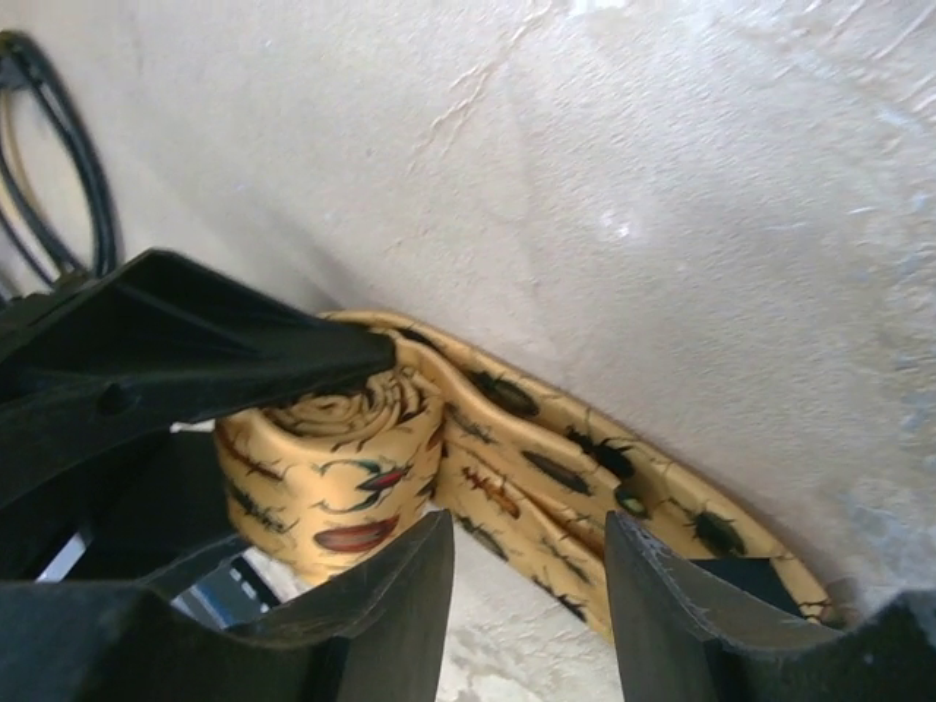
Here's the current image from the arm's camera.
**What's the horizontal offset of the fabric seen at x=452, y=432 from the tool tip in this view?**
That's 0.9 inches left.

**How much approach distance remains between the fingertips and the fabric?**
Estimated 1.9 inches.

